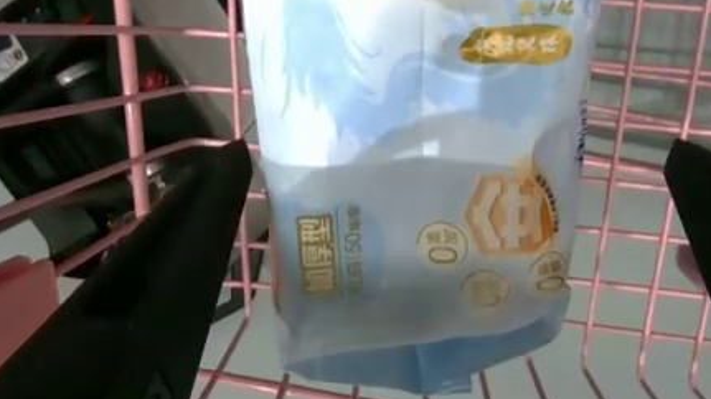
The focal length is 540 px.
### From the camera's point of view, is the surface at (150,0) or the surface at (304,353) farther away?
the surface at (150,0)

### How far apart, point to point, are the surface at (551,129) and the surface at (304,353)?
around 71 millimeters

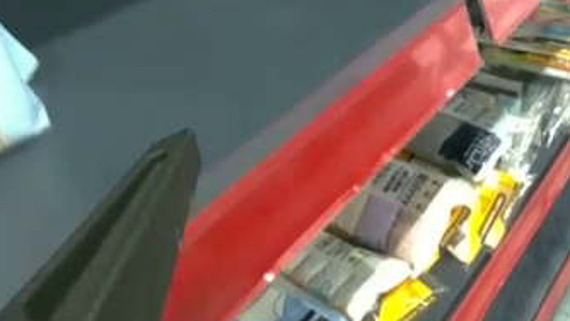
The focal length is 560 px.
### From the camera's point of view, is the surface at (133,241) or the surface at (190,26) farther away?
the surface at (190,26)

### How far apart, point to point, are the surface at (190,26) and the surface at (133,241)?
around 217 millimeters

